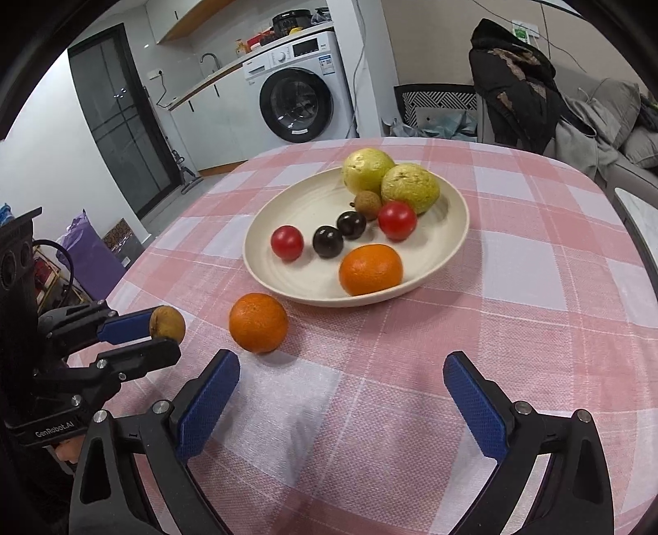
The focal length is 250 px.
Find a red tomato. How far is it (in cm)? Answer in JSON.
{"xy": [396, 218], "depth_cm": 18.8}
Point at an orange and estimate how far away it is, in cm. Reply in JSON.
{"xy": [373, 268], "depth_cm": 14.7}
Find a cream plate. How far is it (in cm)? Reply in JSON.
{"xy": [313, 203], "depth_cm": 27.3}
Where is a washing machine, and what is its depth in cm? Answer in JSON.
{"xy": [288, 88], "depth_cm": 117.5}
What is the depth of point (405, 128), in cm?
119.6
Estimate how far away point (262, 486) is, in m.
0.10
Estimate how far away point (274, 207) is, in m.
0.25
